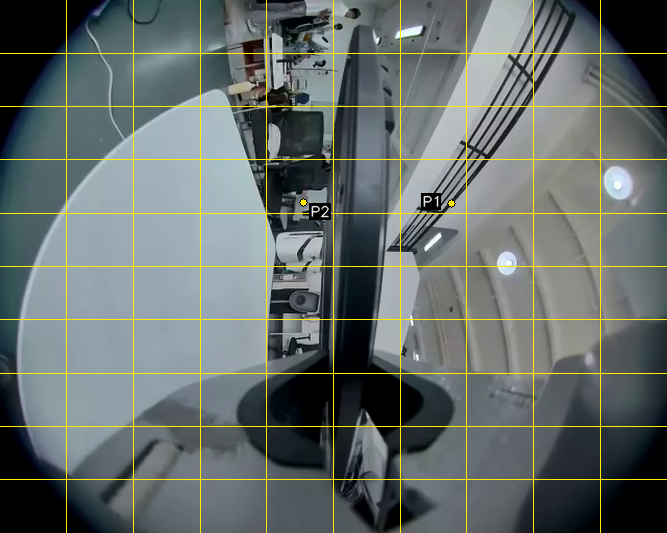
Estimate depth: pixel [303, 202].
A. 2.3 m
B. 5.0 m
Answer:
A
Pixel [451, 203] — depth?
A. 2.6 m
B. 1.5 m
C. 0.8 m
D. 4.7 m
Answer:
A
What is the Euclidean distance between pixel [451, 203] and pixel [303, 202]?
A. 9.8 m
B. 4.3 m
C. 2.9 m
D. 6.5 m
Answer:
C
